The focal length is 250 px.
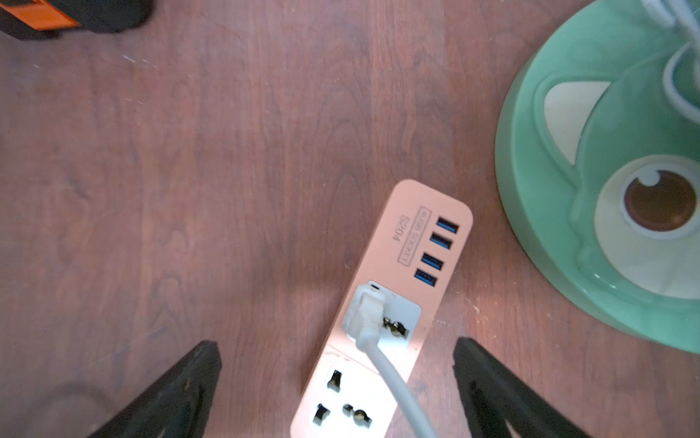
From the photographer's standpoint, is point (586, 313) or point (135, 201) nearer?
point (586, 313)

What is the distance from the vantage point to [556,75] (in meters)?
0.158

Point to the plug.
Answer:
(365, 315)

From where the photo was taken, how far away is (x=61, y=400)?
18.3cm

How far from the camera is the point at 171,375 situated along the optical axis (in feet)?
0.245

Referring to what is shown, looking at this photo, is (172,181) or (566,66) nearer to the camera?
(566,66)

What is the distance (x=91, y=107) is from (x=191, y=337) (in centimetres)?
20.5

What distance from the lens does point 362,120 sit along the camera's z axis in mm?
193

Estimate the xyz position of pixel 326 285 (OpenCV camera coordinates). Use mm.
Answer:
(-10, 47, 179)

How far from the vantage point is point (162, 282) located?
18.9 centimetres

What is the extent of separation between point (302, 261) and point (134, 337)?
138 millimetres

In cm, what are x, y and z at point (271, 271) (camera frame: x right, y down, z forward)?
(-5.1, 3.8, 18.4)

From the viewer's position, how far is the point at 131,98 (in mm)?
212

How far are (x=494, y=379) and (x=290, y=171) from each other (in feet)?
0.547

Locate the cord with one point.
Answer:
(394, 382)

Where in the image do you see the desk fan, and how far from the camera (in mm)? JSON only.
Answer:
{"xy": [606, 189], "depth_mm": 142}

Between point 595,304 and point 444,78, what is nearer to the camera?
point 595,304

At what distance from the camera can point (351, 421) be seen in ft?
0.441

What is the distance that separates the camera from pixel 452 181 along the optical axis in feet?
0.586

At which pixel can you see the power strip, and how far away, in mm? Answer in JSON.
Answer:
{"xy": [413, 242], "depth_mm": 139}

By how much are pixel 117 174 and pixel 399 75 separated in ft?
0.799
